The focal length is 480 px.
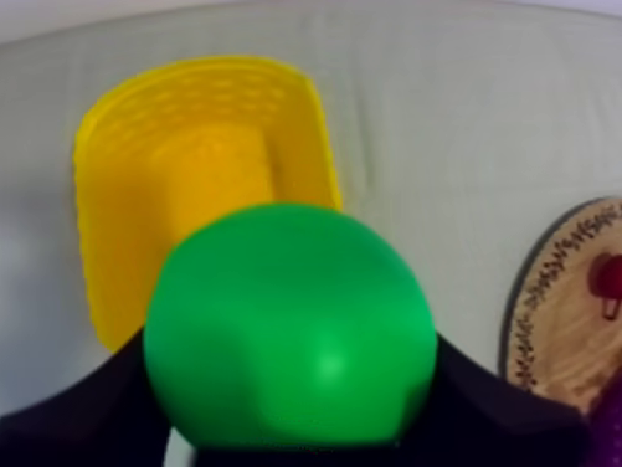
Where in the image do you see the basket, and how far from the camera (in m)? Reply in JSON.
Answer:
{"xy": [126, 249], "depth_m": 0.377}

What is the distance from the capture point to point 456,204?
46.2 cm

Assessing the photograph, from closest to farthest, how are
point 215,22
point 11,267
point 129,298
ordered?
point 129,298
point 11,267
point 215,22

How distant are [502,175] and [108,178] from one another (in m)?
0.378

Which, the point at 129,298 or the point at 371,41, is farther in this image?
the point at 371,41

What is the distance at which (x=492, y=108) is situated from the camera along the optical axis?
1.571ft

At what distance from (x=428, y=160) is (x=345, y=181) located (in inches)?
3.46

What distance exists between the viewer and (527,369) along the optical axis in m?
0.433

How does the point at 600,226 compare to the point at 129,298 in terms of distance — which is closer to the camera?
the point at 129,298

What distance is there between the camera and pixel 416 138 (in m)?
0.469

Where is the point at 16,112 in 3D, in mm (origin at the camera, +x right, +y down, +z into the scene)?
(-322, -136, 445)

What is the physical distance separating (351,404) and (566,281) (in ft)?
1.463

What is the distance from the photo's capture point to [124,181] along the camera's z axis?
1.309 feet

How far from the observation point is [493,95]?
0.481m

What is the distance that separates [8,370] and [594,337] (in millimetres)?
625

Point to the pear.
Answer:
[289,322]

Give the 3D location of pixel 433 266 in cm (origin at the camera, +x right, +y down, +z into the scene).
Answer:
(11.8, 3.1, 45.2)

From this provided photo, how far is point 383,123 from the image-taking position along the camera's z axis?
0.470m

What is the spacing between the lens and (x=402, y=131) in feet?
1.541
